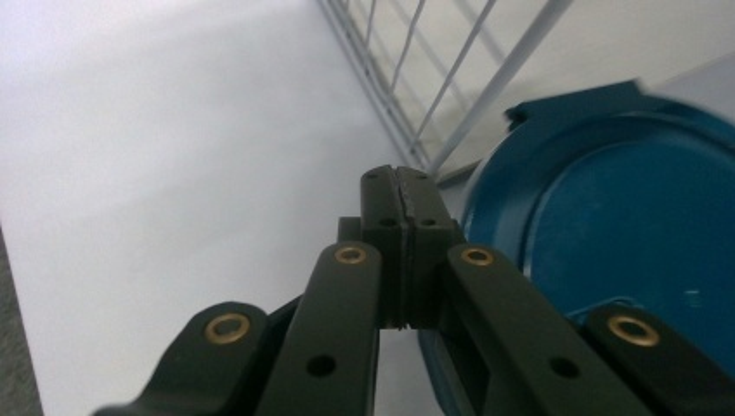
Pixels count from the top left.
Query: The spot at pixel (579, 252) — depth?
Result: 11.4 centimetres.
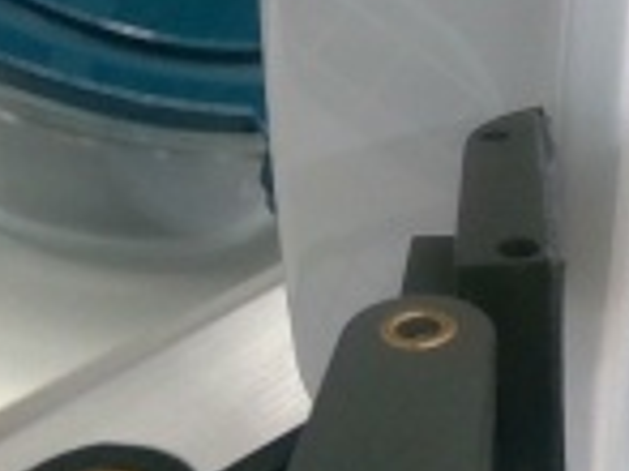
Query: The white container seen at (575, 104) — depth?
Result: 11.6 centimetres.
